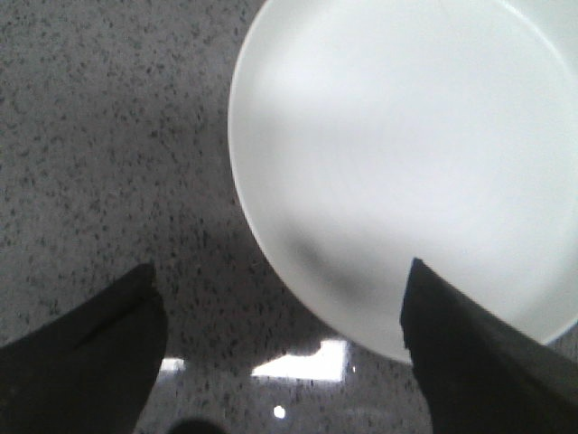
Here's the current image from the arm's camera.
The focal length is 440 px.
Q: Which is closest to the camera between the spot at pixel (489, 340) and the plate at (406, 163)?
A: the spot at pixel (489, 340)
